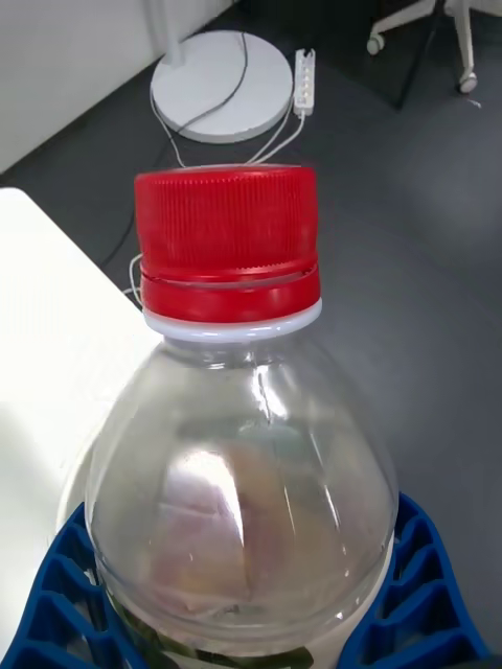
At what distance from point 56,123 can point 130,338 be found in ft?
4.945

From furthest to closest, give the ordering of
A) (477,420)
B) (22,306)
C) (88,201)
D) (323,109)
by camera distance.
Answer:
1. (323,109)
2. (88,201)
3. (477,420)
4. (22,306)

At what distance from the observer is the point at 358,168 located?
154.6cm

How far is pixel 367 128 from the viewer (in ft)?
5.325

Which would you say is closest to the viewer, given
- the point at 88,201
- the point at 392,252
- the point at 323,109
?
the point at 392,252

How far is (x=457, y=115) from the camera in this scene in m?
1.637

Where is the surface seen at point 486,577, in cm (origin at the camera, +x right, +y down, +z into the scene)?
(60.9, 60.9, 103.0)

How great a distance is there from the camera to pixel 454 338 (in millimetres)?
1278

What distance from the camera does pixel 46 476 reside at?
490 mm

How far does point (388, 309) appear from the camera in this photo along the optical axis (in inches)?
52.08

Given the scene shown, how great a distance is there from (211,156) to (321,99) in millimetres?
535

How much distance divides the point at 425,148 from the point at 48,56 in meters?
1.421

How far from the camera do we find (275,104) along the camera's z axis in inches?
63.27

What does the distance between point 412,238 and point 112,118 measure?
4.223ft

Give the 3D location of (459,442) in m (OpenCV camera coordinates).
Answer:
(0.604, 0.298, 1.158)

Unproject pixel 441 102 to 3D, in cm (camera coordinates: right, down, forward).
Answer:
(79.9, -96.4, 166.5)

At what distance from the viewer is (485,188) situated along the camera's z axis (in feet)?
4.904

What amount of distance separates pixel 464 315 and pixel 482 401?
0.927ft

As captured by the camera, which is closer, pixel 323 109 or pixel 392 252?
pixel 392 252

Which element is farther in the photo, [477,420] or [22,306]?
[477,420]

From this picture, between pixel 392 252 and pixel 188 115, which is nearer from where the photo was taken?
pixel 392 252

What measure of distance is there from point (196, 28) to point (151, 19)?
278mm

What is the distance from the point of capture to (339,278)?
137.2 centimetres
